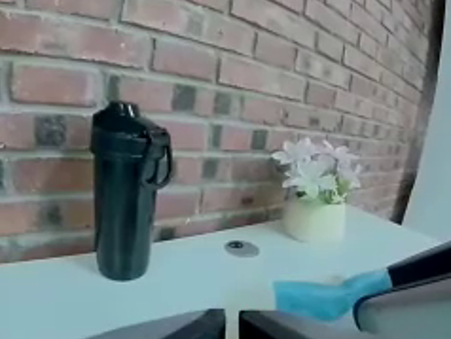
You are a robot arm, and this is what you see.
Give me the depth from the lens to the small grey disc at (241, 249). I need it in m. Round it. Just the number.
0.46

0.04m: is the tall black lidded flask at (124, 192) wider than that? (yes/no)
yes

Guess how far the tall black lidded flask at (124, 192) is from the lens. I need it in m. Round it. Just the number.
0.30

